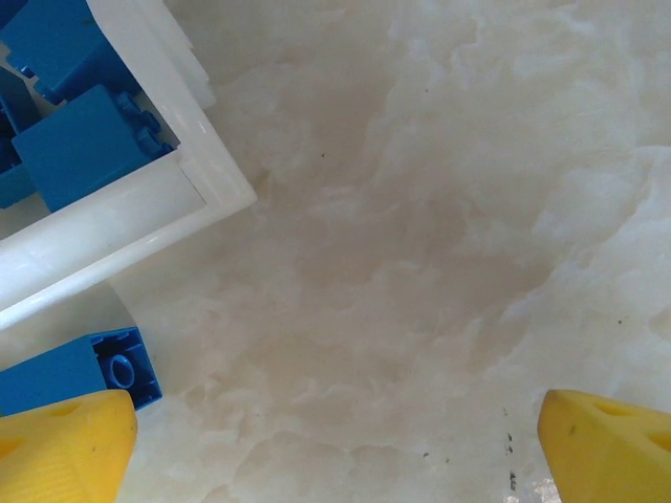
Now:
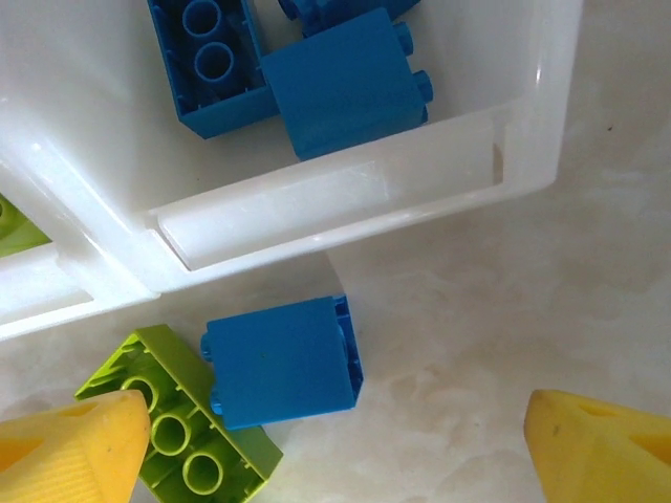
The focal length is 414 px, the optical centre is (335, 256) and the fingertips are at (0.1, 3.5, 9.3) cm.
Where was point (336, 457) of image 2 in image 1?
[150, 467]
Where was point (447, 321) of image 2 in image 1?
[221, 334]
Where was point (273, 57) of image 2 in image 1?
[21, 136]
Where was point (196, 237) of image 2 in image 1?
out of view
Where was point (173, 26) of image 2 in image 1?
out of view
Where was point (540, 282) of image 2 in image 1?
[288, 288]
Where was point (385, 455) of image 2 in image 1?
[189, 456]
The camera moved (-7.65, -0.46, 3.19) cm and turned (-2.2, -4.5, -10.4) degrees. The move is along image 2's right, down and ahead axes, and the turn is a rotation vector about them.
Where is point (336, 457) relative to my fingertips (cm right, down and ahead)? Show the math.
Same point in image 1: (150, 467)
Lens distortion: small
With the camera's turn undone = (150, 467) rotated by (2.2, 4.5, 10.4) degrees = (159, 409)
Disparity in x = 159 - 336 = -177 px
Pixels from centre = 159 - 335 = -176 px
Depth = (focal length * move right - pixels from centre * move ahead) / disparity = (414 * (-7.65) - (-176) * 3.19) / (-177) = (-3167.1 - (-561.44)) / (-177) = -2605.66 / (-177) = 14.7 cm
Right of the camera = (x - centre x) * depth / focal length = (336 - 335) * 14.7 / 414 = 0.0 cm
Down from the camera = (y - centre y) * depth / focal length = (457 - 256) * 14.7 / 414 = 7.1 cm
From the fingertips = (right, down, depth) - fingertips = (0.0, 7.1, 14.7) - (0.1, 3.5, 9.3) = (-0.1, 3.6, 5.4) cm
Between the fingers? no
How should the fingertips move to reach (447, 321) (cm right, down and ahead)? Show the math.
Same point in image 1: (221, 334)
Lens distortion: small
With the camera's turn undone = (221, 334) rotated by (2.2, 4.5, 10.4) degrees = (245, 298)
Disparity in x = 245 - 447 = -202 px
Pixels from centre = 245 - 335 = -90 px
Depth = (focal length * move right - pixels from centre * move ahead) / disparity = (414 * (-7.65) - (-90) * 3.19) / (-202) = (-3167.1 - (-287.1)) / (-202) = -2880 / (-202) = 14.3 cm
Right of the camera = (x - centre x) * depth / focal length = (447 - 335) * 14.3 / 414 = 3.9 cm
Down from the camera = (y - centre y) * depth / focal length = (321 - 256) * 14.3 / 414 = 2.2 cm
From the fingertips = (right, down, depth) - fingertips = (3.9, 2.2, 14.3) - (0.1, 3.5, 9.3) = (3.8, -1.3, 5.0) cm
Between the fingers? no
